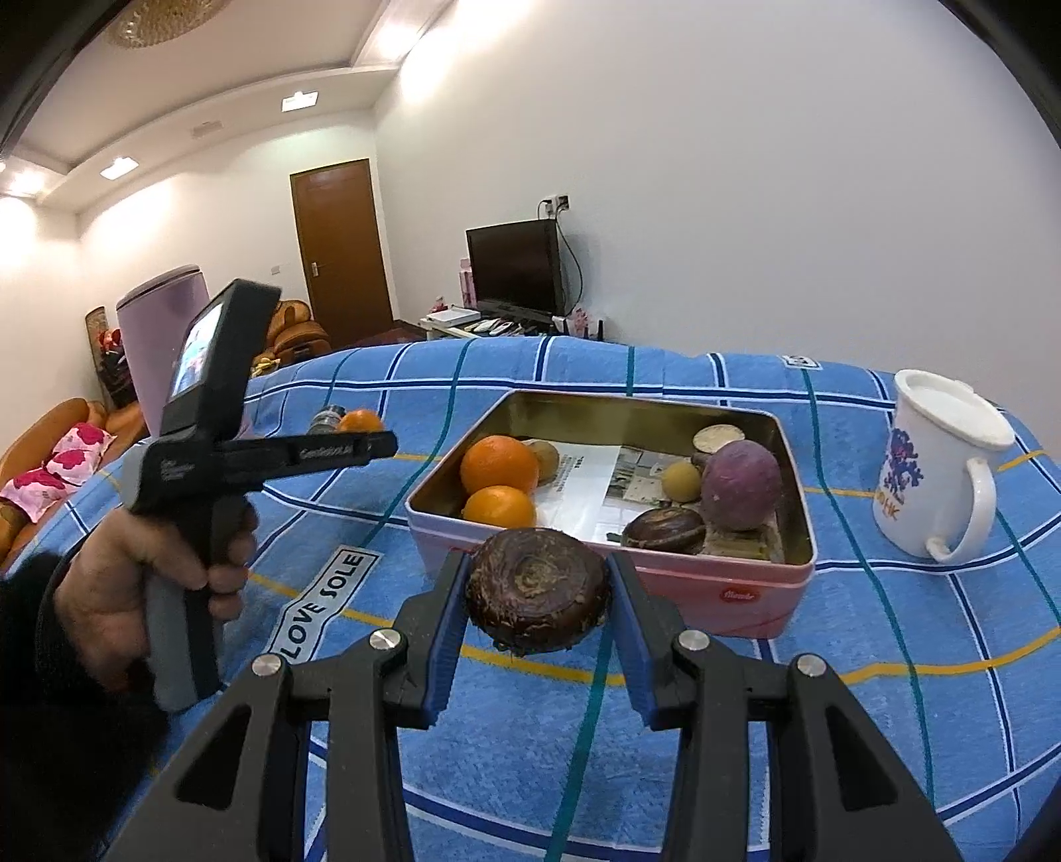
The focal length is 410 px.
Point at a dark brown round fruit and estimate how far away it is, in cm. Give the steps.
Pixel: (536, 591)
Opposite edges: (471, 575), (605, 611)
Apparent span = sqrt((605 - 471)^2 + (611 - 575)^2) = 139 px
Real span: about 3.7 cm
Depth = focal length * real span / apparent span = 410 * 3.7 / 139 = 10.9 cm
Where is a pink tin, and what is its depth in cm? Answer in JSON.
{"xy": [750, 597], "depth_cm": 15.0}
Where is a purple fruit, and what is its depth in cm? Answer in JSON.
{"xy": [741, 487], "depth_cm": 19.8}
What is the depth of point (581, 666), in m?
0.16
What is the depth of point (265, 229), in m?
3.02
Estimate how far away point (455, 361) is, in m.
0.38
